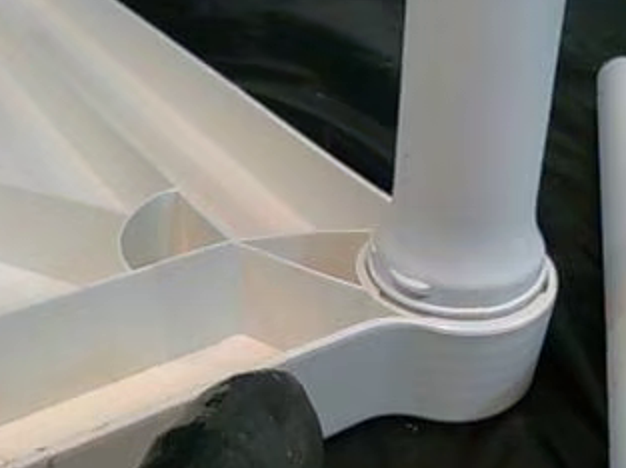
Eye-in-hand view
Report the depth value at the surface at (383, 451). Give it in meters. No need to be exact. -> 0.18
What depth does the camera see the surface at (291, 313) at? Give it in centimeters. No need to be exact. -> 20
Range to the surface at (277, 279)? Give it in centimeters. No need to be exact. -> 20
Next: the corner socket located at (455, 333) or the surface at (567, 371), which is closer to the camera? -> corner socket located at (455, 333)
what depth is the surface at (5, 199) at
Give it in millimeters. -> 237
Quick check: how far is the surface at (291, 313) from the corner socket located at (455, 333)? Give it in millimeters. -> 44
